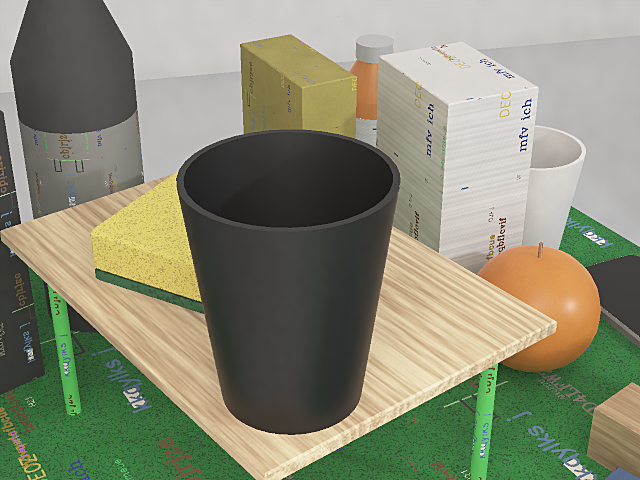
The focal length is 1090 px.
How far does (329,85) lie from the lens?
694 mm

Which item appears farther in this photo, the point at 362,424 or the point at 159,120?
the point at 159,120

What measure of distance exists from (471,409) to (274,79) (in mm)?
248

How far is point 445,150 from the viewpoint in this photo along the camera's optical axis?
26.96 inches

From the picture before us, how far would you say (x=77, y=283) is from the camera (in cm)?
57.4

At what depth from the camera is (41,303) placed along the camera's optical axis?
78.1cm

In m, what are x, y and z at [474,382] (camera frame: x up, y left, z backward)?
(-0.092, -0.100, -0.702)

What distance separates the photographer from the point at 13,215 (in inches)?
25.41

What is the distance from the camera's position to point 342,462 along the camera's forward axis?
63.7cm

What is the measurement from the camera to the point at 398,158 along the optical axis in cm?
74.7

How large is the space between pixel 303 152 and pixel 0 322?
28.0 cm

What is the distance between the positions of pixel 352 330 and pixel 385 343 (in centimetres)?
8.4

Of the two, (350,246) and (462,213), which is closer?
(350,246)

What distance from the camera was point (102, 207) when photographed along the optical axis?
646mm

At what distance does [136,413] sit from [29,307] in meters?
0.094

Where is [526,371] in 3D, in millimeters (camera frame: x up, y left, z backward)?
(-84, -132, -698)

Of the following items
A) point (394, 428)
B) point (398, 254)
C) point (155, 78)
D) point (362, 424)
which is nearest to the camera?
point (362, 424)
